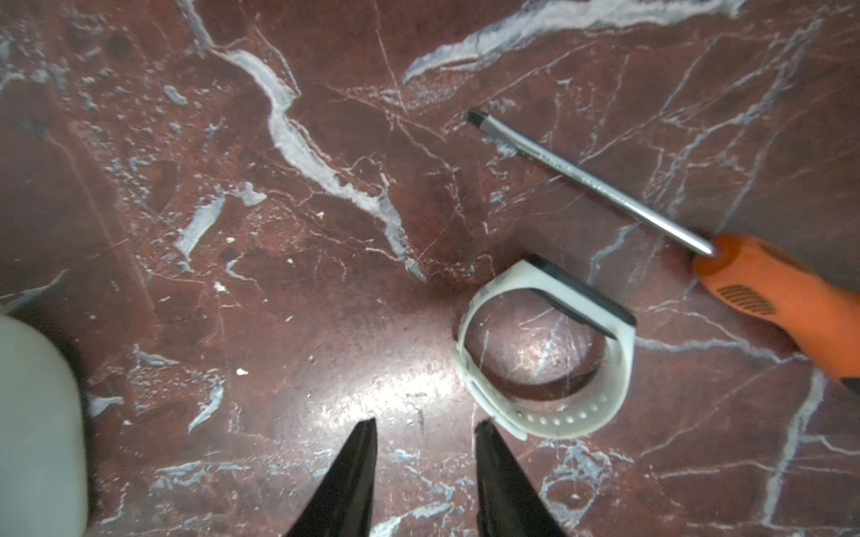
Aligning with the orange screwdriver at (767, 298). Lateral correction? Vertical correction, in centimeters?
Right by 11.4 cm, then up by 3.4 cm.
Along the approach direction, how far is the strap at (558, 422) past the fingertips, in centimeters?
About 3.0 cm.
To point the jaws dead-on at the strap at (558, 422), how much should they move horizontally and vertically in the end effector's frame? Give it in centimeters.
Right by 6.1 cm, then down by 3.2 cm.
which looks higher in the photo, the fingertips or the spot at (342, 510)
The fingertips.
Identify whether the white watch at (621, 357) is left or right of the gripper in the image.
Right.
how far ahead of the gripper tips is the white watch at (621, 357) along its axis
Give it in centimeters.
About 3.4 cm.
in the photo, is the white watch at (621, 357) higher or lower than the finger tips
Higher.
